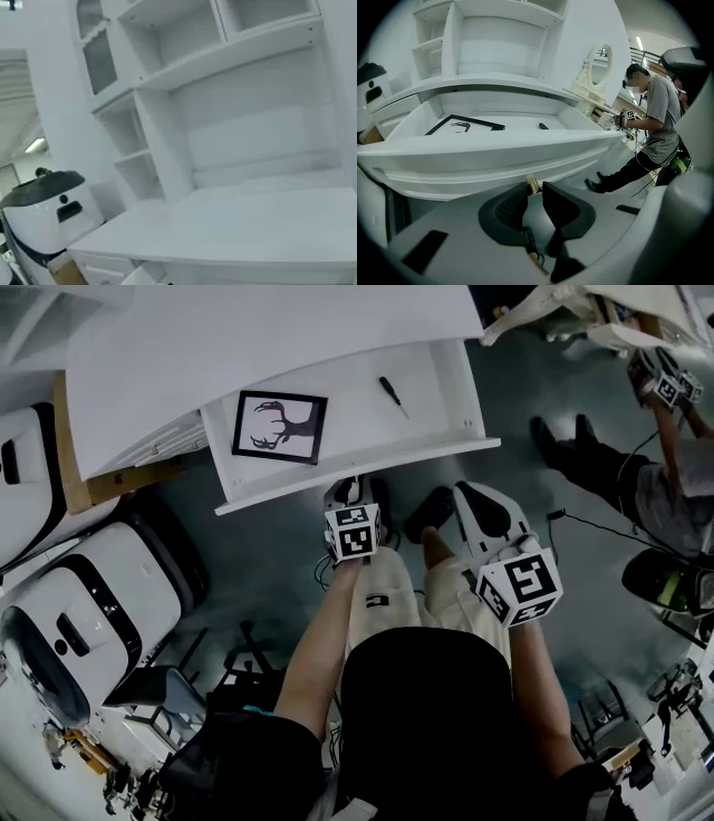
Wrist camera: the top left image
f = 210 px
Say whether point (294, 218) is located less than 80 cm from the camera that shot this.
yes
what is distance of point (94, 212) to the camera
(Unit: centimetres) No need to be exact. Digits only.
135
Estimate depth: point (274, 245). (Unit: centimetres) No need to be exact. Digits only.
35
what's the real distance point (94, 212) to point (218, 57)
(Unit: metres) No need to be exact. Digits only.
1.20
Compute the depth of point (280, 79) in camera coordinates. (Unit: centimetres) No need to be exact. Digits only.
82
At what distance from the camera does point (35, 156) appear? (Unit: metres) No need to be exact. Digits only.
4.85
